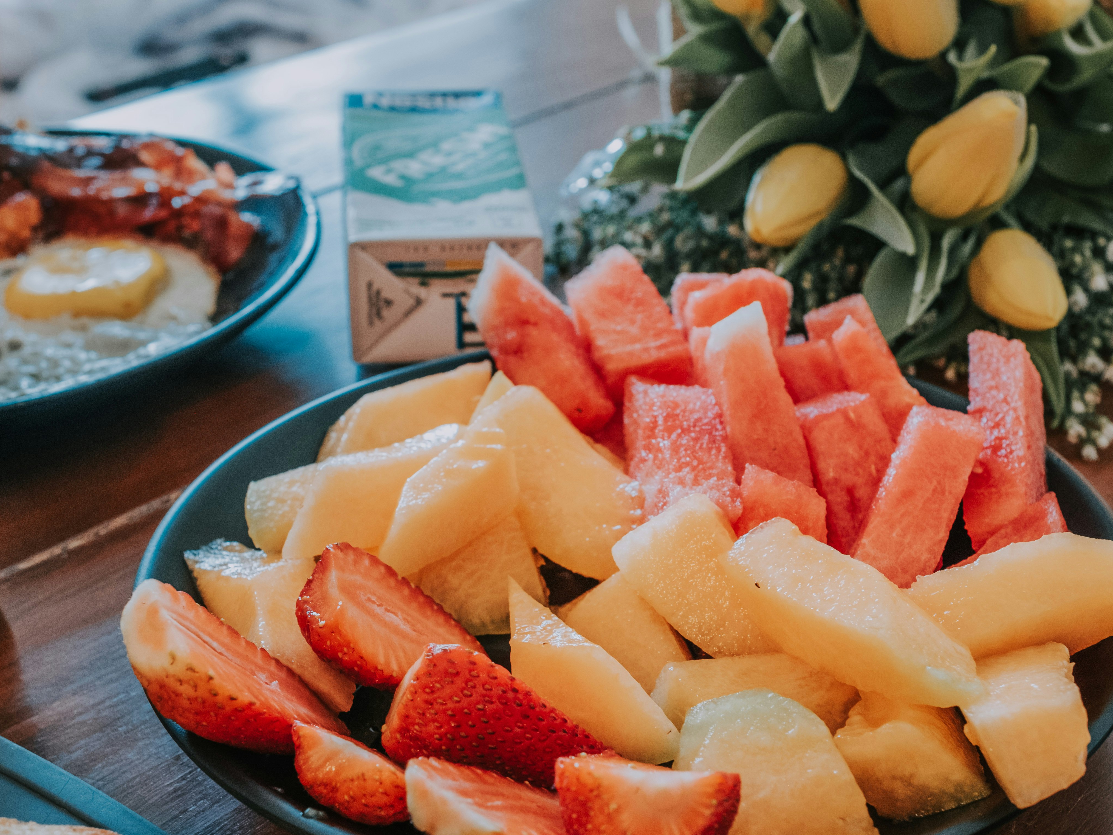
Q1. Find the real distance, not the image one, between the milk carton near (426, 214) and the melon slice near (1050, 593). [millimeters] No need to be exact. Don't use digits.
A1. Two hundred eighty-three millimetres

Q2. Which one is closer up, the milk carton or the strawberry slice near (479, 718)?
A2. The strawberry slice

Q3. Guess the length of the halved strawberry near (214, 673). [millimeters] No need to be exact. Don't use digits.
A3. Fifty-six millimetres

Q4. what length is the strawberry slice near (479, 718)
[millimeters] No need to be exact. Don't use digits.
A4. Forty-eight millimetres

